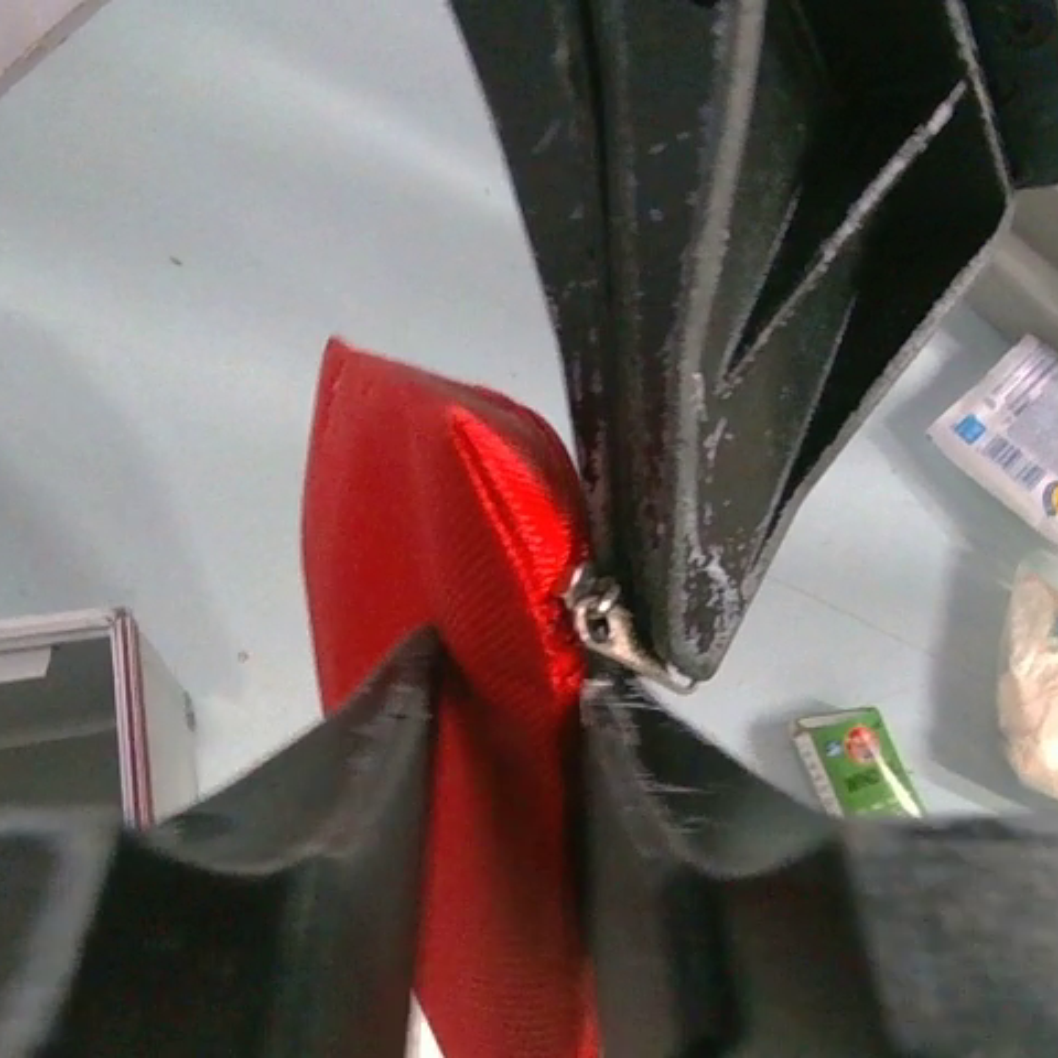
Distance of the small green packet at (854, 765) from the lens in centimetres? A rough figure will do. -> 37 cm.
